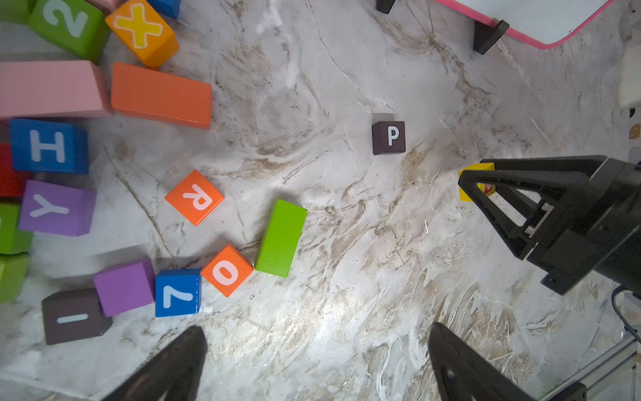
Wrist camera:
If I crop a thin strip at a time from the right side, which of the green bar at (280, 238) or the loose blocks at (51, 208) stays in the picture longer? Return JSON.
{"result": "the loose blocks"}
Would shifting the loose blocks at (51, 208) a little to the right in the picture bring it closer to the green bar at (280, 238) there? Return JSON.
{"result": "yes"}
